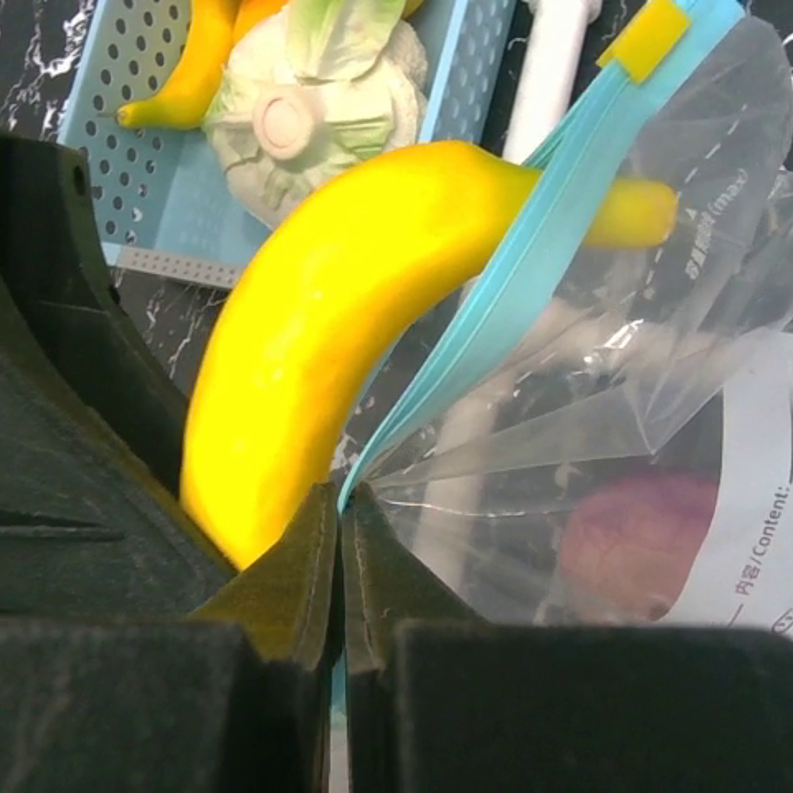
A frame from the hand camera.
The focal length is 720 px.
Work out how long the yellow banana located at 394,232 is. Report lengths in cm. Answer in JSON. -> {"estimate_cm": 9.1}
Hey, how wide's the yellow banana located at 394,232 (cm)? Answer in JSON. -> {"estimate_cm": 3.2}
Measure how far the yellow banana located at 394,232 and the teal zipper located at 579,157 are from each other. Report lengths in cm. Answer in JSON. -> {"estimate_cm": 3.5}
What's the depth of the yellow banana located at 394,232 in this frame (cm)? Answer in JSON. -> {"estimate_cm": 13.4}
